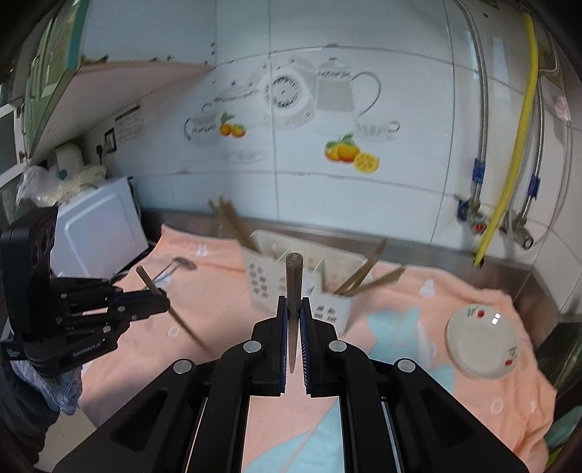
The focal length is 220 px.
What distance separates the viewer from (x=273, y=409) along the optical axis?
0.259 metres

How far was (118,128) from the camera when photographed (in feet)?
1.627

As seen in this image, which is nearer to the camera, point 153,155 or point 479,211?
point 479,211

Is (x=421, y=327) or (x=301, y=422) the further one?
(x=421, y=327)

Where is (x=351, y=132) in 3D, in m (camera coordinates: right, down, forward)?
(0.105, -0.198, 0.342)

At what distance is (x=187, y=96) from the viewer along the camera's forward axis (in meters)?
0.386

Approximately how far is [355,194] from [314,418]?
0.384 meters

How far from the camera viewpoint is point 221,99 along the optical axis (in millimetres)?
374

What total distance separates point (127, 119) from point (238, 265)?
22.93 inches

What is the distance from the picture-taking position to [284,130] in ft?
1.240

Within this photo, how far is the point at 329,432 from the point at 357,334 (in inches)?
7.23

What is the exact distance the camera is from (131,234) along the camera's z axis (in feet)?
1.760

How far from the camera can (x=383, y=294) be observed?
17.26 inches

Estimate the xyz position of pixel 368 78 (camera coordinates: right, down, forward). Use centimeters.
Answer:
(13.0, -28.0, 27.7)

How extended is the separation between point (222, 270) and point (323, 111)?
1.349 ft

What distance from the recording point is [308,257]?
371mm

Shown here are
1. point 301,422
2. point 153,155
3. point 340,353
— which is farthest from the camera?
point 153,155
